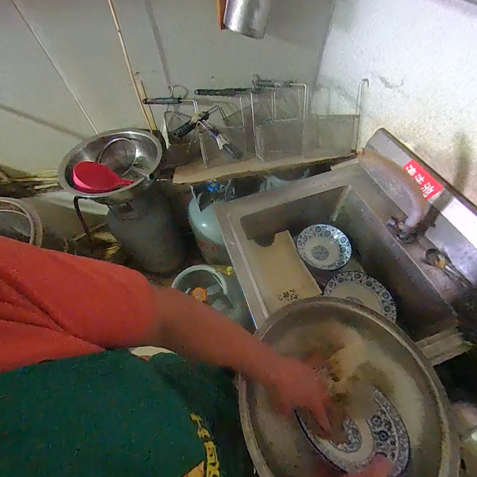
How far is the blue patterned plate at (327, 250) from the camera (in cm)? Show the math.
Edges: (296, 247), (351, 247)
Real size ≈ 21.0 cm
Size in pixels = 351 − 296 = 55 px
Focal length ≈ 240 px
Depth = focal length × real size ÷ size in pixels = 240 × 21.0 ÷ 55 = 91.6 cm
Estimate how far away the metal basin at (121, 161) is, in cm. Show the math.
Edges: (61, 186), (162, 145)
Real size ≈ 43.9 cm
Size in pixels = √((162 − 61)² + (186 − 145)²) = 109 px
Depth = focal length × real size ÷ size in pixels = 240 × 43.9 ÷ 109 = 96.7 cm
